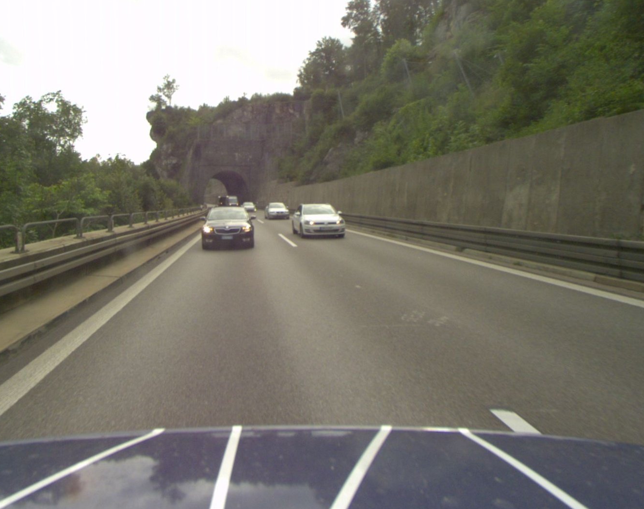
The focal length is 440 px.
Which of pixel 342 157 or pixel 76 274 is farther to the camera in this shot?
pixel 342 157

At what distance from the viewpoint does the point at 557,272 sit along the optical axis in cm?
993

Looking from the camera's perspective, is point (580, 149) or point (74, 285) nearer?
point (74, 285)

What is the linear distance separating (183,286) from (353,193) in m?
20.6

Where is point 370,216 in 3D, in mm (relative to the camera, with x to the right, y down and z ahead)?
(2294, -2112, 24275)

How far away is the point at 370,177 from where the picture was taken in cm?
2492

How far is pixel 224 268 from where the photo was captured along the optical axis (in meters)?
11.0

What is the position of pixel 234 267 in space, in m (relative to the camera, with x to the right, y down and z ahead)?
(-2.33, 0.31, 11.24)

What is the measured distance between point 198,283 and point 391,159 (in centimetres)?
2072

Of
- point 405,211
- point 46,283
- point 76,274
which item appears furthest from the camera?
point 405,211

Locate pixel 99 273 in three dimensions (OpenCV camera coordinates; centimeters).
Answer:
(-475, 43, 872)

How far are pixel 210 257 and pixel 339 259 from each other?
383 centimetres

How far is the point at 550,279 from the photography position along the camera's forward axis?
9.84 metres

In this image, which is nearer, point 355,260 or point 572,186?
point 572,186

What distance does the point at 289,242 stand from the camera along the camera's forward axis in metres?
17.4

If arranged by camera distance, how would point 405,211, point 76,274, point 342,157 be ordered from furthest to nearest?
point 342,157, point 405,211, point 76,274

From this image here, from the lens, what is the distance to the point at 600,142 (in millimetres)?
9631

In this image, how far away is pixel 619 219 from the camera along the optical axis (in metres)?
9.13

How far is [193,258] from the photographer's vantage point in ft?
42.2

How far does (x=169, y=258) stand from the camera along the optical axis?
12746 mm

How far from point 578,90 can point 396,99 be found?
98.9 feet

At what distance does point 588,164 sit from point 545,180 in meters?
1.22

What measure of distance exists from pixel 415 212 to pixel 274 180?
54.6 m
